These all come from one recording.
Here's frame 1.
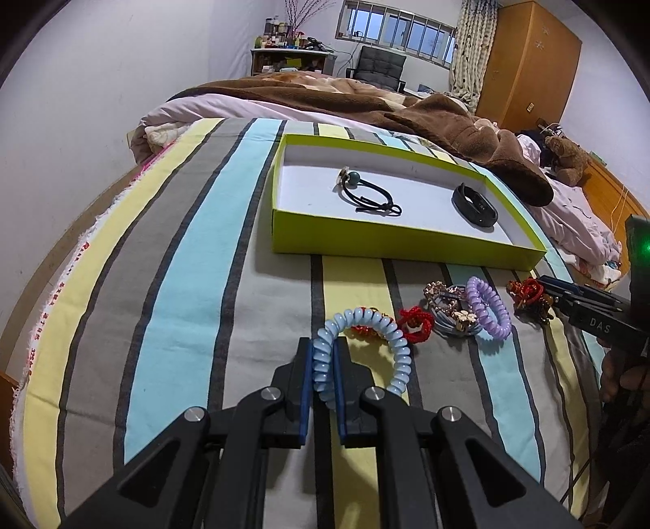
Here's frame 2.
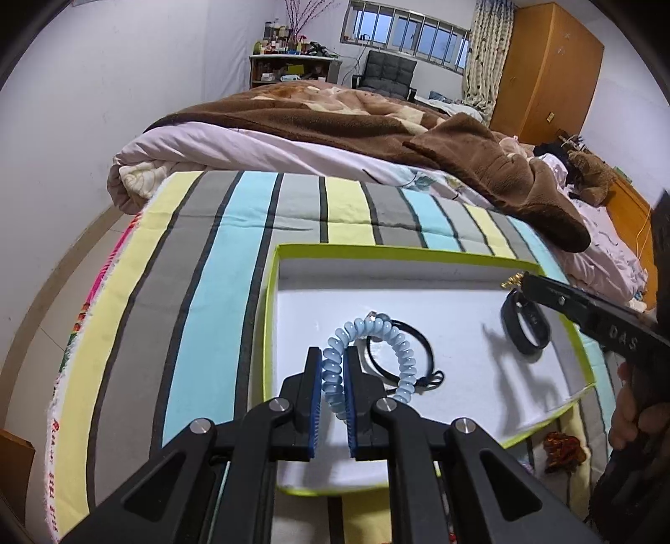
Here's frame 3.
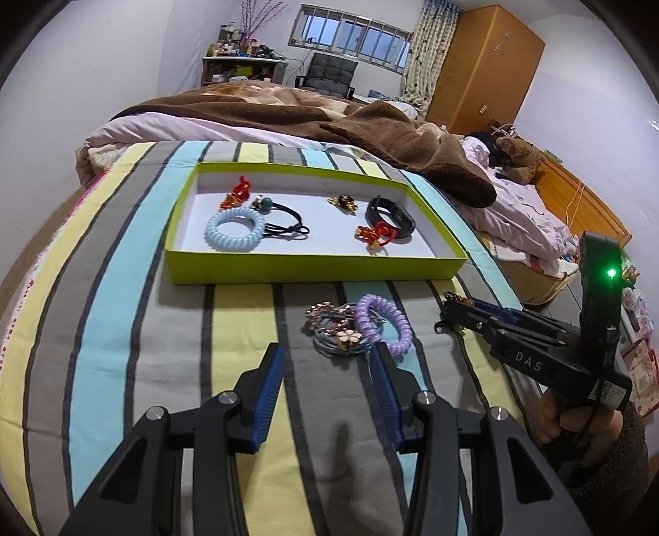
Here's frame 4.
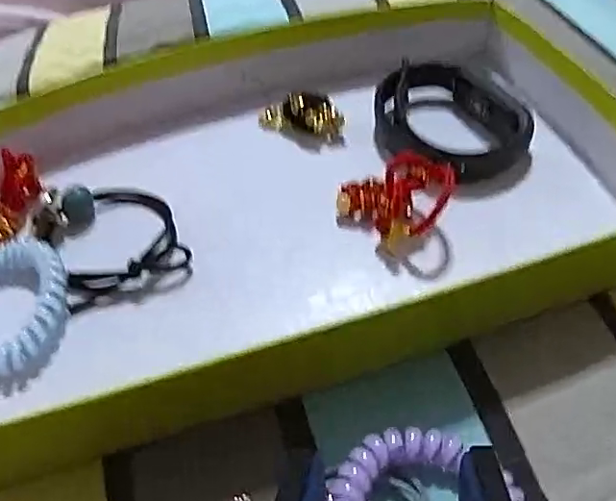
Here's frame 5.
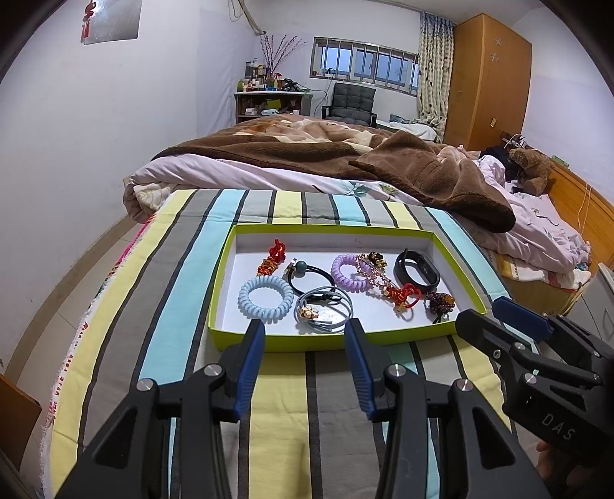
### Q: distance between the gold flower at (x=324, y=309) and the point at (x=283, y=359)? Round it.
0.07 m

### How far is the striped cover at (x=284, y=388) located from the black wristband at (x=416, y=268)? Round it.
0.23 m

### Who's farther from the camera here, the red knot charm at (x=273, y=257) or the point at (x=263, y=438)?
the red knot charm at (x=273, y=257)

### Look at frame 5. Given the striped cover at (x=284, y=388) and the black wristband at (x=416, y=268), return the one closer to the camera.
the striped cover

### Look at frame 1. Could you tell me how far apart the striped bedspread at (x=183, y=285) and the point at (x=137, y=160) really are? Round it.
0.68 m

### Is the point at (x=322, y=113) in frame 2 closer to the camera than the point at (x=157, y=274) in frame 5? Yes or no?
no

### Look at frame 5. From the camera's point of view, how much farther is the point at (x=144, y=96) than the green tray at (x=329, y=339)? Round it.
0.71 m

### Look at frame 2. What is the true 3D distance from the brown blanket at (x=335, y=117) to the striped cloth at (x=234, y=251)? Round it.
0.54 m

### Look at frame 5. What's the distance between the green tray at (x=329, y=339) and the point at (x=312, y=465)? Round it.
0.10 m

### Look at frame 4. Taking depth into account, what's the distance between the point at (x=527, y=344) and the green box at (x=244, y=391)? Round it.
0.08 m

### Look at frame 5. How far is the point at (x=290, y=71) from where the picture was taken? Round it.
2.00 m

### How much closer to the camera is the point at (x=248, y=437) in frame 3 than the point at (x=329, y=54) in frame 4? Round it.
0.19 m

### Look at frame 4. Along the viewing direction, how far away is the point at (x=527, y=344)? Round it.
0.17 m

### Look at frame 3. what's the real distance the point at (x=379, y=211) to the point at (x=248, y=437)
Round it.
0.30 m

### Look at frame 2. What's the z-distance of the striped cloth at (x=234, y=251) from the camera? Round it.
0.21 m

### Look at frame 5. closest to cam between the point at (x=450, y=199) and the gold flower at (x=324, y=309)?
the gold flower at (x=324, y=309)

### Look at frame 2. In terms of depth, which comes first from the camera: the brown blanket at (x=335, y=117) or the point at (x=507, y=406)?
the point at (x=507, y=406)

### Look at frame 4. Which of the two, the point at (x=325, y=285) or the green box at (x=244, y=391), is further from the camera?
the point at (x=325, y=285)

